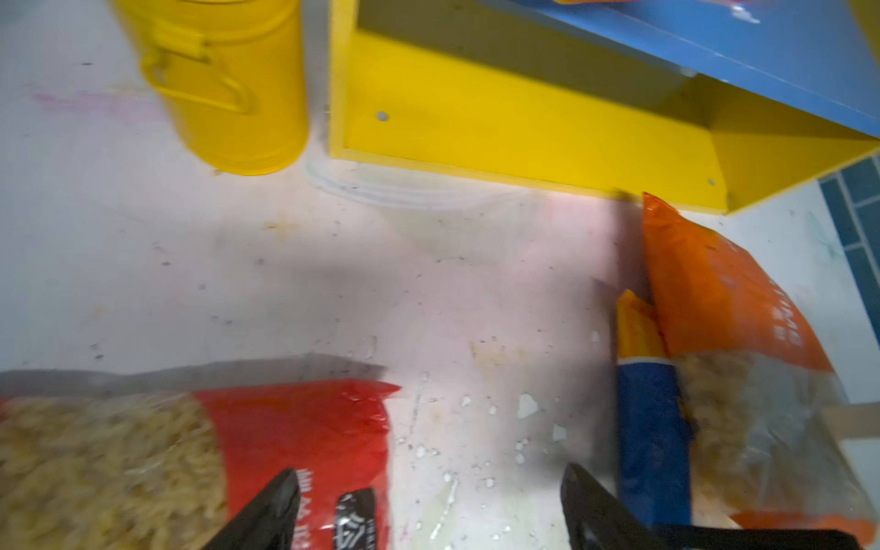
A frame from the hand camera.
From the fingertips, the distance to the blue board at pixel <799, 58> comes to 37.0 centimeters.
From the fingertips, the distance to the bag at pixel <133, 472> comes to 14.0 centimeters.
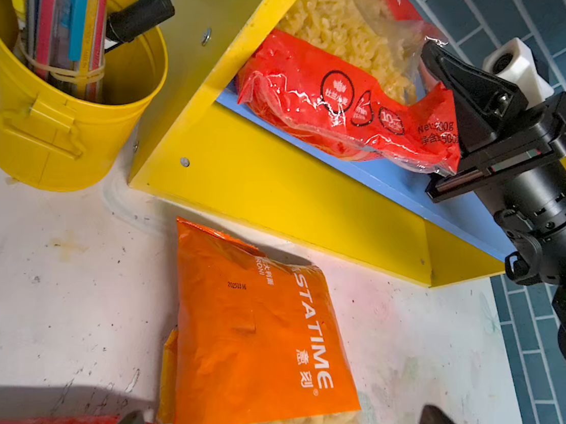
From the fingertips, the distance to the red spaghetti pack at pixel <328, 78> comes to 16.1 centimeters.
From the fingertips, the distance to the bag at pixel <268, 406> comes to 15.8 centimeters.
